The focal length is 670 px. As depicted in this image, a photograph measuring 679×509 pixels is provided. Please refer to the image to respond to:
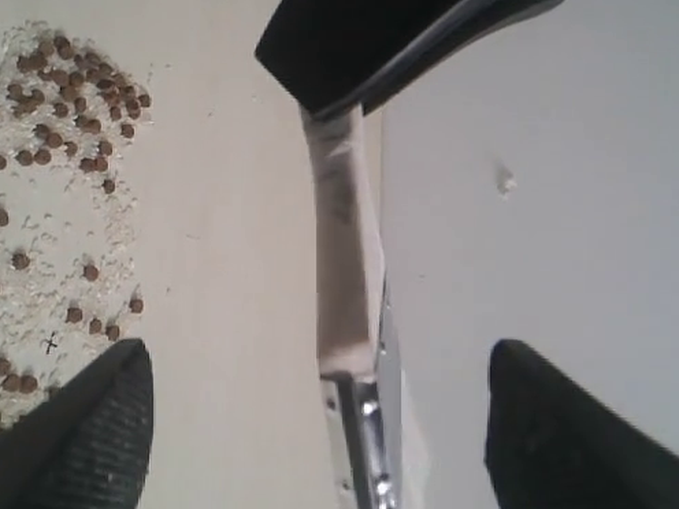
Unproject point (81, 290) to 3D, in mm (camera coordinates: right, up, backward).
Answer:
(-133, -19, -347)

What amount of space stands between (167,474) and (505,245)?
1.188ft

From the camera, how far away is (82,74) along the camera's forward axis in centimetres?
35.5

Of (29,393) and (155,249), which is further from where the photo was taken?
(155,249)

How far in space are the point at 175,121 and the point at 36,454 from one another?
363mm

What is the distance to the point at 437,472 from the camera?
0.620 metres

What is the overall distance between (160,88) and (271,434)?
0.846 ft

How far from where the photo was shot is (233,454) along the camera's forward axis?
45.8 centimetres

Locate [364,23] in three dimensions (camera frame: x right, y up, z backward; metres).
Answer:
(0.005, 0.044, -0.126)

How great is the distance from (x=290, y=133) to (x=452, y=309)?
22.8cm

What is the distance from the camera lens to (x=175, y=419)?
40.9 centimetres

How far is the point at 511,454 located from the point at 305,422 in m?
0.456

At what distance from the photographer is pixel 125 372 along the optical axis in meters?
0.103

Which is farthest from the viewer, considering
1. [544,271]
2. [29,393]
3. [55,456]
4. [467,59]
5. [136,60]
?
[467,59]

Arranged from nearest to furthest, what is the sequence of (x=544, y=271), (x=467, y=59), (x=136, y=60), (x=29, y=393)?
(x=29, y=393) → (x=136, y=60) → (x=544, y=271) → (x=467, y=59)

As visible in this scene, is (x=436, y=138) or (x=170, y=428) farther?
(x=436, y=138)

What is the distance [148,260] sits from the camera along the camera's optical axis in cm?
39.2

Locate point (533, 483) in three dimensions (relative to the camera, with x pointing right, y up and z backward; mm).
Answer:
(26, -31, -95)

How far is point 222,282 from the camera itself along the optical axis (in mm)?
456

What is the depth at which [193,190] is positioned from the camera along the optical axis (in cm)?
43.2

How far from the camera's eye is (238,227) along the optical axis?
47.5 cm

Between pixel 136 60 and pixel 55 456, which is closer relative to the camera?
pixel 55 456

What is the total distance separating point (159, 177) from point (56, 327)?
113mm
